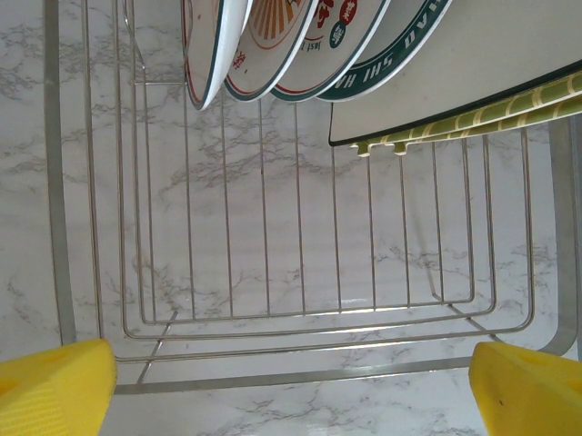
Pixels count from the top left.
Please tell me the depth of the spot at pixel (279, 288) as seen from the camera. Report lengths in cm. Leave out the unit.
Answer:
31.8
depth of the spot at pixel (109, 35)
Report lengths in cm. Leave out the unit.
Answer:
30.7
Looking at this photo, what's the depth of the square white plate at (473, 74)? Report lengths in cm. Leave out the unit.
Answer:
19.9
What is the depth value of the rack at (300, 318)? Report lengths in cm. Leave out the unit.
Answer:
31.9
From where this photo was taken, how far away is the spot at pixel (60, 252)? Report lengths in cm. Leave out the unit.
Answer:
30.0
